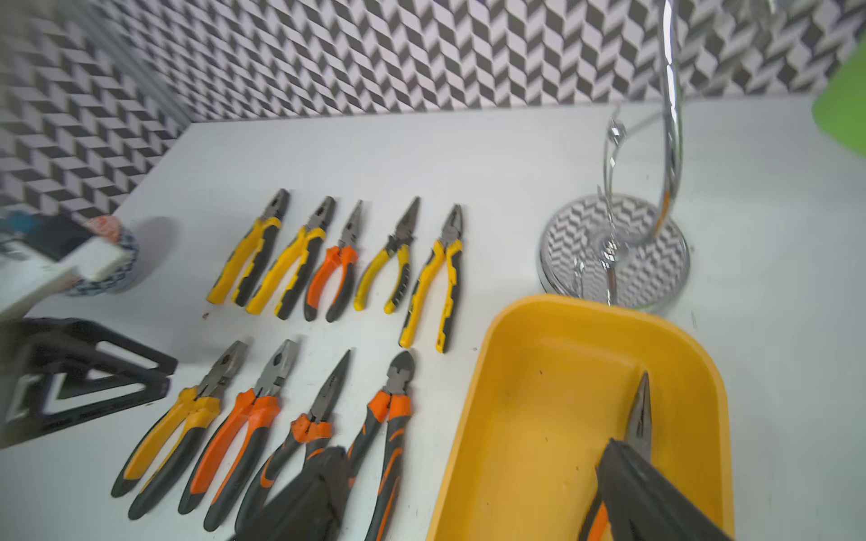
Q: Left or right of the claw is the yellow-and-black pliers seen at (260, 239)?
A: The yellow-and-black pliers seen at (260, 239) is positioned to the gripper's left.
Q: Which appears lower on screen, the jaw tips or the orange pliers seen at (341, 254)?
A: In the photo, the jaw tips appear lower than the orange pliers seen at (341, 254).
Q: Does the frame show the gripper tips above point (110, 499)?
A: Yes.
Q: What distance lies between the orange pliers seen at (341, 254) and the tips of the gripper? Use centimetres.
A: Distance from the claw tips to the orange pliers seen at (341, 254) is estimated at 32.6 cm.
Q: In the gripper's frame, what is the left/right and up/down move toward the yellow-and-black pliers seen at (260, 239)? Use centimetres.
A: The alignment correction needed for the yellow-and-black pliers seen at (260, 239) in gripper coordinates is 27.6 cm left and 5.1 cm down.
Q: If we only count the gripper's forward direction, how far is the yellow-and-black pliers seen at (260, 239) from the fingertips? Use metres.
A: Along the gripper's pointing direction, the yellow-and-black pliers seen at (260, 239) lies ahead of the fingertips by 0.339 m.
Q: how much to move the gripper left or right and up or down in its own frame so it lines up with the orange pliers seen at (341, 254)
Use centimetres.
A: The alignment correction needed for the orange pliers seen at (341, 254) in the tool frame is 14.3 cm left and 5.2 cm down.
